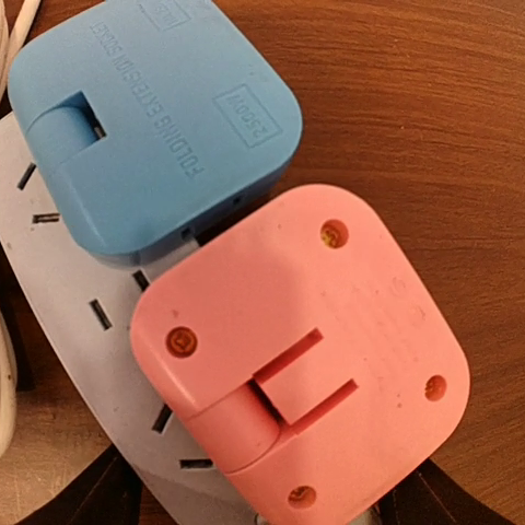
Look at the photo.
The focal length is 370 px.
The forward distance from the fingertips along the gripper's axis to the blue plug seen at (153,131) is 1.1 cm.
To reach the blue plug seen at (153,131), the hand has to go left.
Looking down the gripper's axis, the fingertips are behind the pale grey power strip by 0.9 cm.
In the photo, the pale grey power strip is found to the left of the gripper.
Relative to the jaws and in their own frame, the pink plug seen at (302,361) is 0.7 cm to the right, 4.5 cm up and 1.1 cm back.
